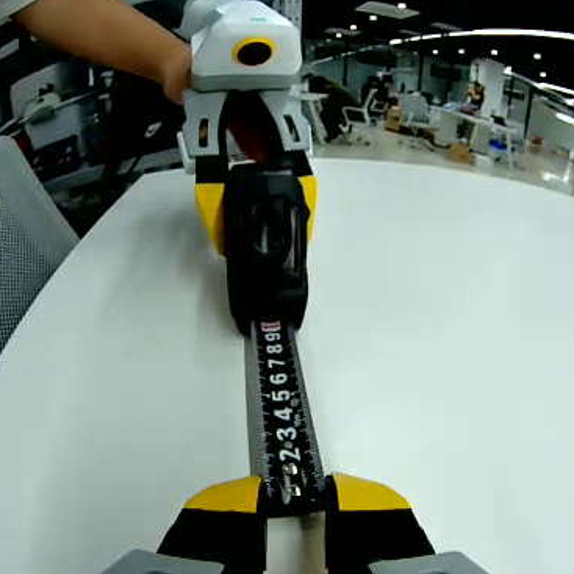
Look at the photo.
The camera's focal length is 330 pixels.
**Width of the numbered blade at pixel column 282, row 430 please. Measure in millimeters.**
24 mm

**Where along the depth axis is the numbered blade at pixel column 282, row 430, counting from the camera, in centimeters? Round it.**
13 cm

